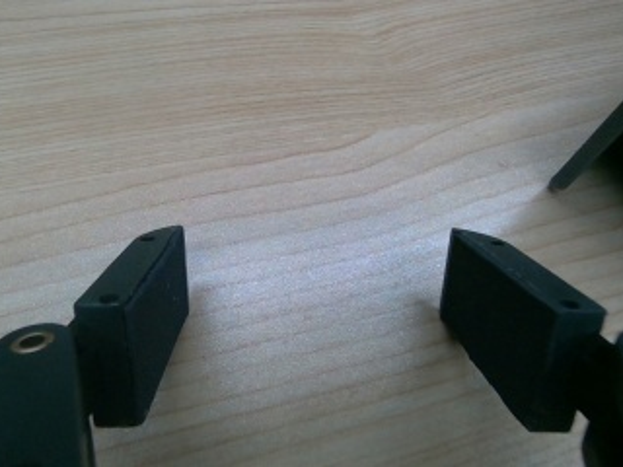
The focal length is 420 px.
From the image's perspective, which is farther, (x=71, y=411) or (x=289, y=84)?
(x=289, y=84)

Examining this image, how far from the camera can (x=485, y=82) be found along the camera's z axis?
0.155 metres

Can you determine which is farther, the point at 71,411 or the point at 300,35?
the point at 300,35

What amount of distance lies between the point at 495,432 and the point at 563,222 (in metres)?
0.064

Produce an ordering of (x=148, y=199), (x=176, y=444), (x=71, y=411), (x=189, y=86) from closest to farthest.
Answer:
(x=71, y=411) < (x=176, y=444) < (x=148, y=199) < (x=189, y=86)

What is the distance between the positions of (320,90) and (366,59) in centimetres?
2.4

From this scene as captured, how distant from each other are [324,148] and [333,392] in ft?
0.240

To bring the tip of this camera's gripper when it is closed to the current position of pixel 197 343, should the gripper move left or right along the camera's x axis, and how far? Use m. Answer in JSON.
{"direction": "left", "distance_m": 0.028}

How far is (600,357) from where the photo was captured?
0.221ft

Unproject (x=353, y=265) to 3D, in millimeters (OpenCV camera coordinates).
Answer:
(11, 9, 116)

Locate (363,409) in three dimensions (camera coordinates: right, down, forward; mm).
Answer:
(12, 41, 98)

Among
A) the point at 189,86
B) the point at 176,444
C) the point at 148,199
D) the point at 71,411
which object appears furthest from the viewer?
the point at 189,86

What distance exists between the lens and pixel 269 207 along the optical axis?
0.403 ft

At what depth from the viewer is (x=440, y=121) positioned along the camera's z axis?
144 millimetres

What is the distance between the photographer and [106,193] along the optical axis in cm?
12.1

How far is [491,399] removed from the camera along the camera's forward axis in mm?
102

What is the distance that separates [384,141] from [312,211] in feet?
0.118

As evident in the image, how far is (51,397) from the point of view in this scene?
1.97 inches

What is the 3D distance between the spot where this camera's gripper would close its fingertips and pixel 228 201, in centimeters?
3.1

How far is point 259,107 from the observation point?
0.465 ft

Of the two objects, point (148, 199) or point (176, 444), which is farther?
point (148, 199)

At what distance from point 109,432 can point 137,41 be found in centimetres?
13.5

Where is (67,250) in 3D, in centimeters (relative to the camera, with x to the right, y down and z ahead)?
(-6.8, 0.5, 11.1)

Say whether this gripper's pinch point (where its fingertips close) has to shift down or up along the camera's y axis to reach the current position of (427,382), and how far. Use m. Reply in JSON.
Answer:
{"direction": "down", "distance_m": 0.028}

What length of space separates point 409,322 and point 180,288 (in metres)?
0.058

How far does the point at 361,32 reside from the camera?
0.165m

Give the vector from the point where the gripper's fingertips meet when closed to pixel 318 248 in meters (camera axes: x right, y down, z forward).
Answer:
(0.002, -0.004, 0.004)
